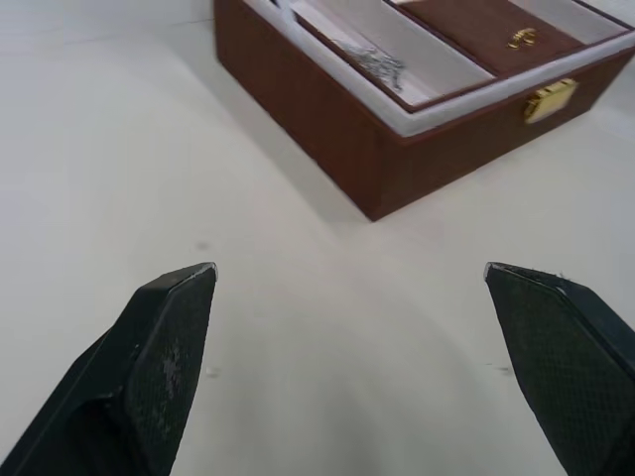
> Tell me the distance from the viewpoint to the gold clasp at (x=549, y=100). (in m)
0.21 m
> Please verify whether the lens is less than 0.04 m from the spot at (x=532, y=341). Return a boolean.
False
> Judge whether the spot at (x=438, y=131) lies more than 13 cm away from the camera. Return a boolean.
True
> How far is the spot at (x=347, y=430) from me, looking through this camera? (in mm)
126 mm
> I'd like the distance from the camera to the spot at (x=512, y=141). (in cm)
24 cm
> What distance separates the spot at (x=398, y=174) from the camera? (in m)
0.18 m
